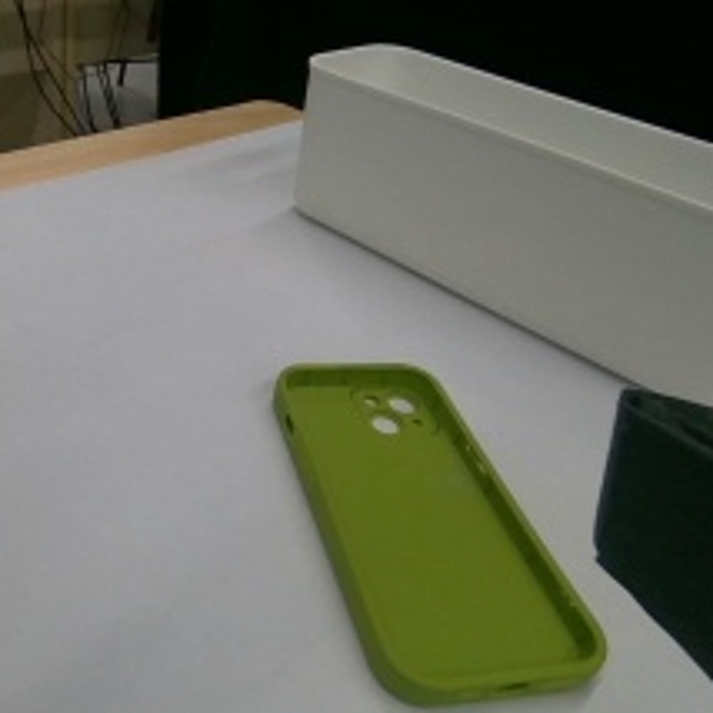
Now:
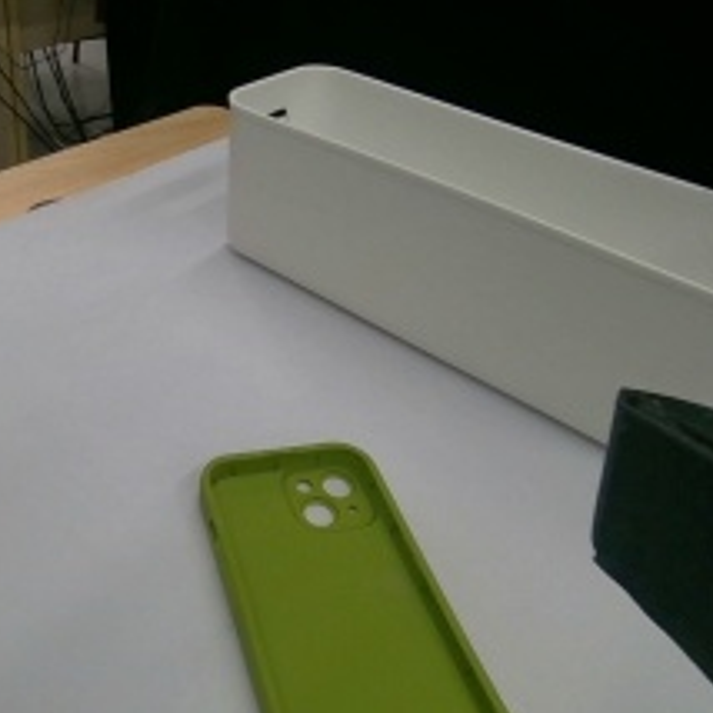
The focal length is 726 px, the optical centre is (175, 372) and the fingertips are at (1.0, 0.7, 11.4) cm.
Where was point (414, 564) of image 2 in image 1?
[477, 467]
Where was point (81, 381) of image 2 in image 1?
[155, 303]
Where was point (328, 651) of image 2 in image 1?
[397, 530]
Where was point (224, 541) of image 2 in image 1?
[299, 435]
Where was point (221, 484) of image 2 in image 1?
[295, 390]
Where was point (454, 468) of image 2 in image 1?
[511, 399]
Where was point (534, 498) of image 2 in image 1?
[582, 431]
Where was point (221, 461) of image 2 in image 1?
[297, 368]
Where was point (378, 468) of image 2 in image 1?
[442, 386]
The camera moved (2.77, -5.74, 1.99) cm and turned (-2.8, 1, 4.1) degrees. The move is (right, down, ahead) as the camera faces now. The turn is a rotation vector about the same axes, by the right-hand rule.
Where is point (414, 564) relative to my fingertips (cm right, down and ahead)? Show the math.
In image 1: (477, 467)
Lens distortion: small
With the camera's turn undone = (477, 467) rotated by (2.8, -1, -4.1) degrees = (466, 410)
Disparity in y = 410 - 564 = -154 px
Pixels from centre = 410 - 372 = 38 px
Depth = (focal length × move down - pixels from centre × move ahead) / disparity = (726 × (-5.74) - 38 × 1.99) / (-154) = (-4167.24 - 75.62) / (-154) = -4242.86 / (-154) = 27.6 cm
Right of the camera = (x - centre x) × depth / focal length = (414 - 175) × 27.6 / 726 = 9.1 cm
Down from the camera = (y - centre y) × depth / focal length = (564 - 372) × 27.6 / 726 = 7.3 cm
From the fingertips = (right, down, depth) - fingertips = (9.1, 7.3, 27.6) - (1.0, 0.7, 11.4) = (8.1, 6.6, 16.2) cm
Between the fingers? no
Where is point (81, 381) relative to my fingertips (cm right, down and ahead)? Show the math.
In image 1: (155, 303)
Lens distortion: small
With the camera's turn undone = (155, 303) rotated by (2.8, -1, -4.1) degrees = (136, 269)
Disparity in y = 269 - 381 = -112 px
Pixels from centre = 269 - 372 = -103 px
Depth = (focal length × move down - pixels from centre × move ahead) / disparity = (726 × (-5.74) - (-103) × 1.99) / (-112) = (-4167.24 - (-204.97)) / (-112) = -3962.27 / (-112) = 35.4 cm
Right of the camera = (x - centre x) × depth / focal length = (81 - 175) × 35.4 / 726 = -4.6 cm
Down from the camera = (y - centre y) × depth / focal length = (381 - 372) × 35.4 / 726 = 0.4 cm
From the fingertips = (right, down, depth) - fingertips = (-4.6, 0.4, 35.4) - (1.0, 0.7, 11.4) = (-5.6, -0.3, 24.0) cm
Between the fingers? no
